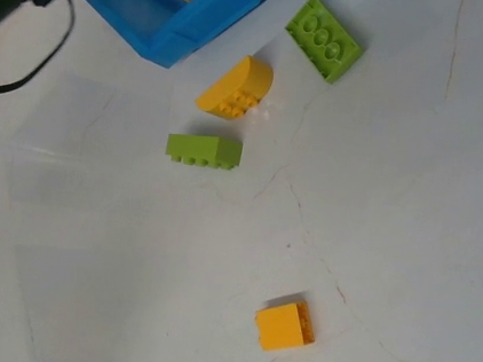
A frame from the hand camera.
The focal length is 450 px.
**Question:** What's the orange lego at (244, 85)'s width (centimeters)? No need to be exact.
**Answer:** Around 3 centimeters.

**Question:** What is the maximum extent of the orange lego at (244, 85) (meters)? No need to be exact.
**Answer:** Around 0.06 meters.

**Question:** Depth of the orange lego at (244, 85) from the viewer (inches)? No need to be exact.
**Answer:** Around 14 inches.

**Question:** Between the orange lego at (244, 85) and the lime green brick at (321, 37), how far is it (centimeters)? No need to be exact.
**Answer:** Around 7 centimeters.

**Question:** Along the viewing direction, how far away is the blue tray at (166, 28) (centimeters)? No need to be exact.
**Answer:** Around 38 centimeters.

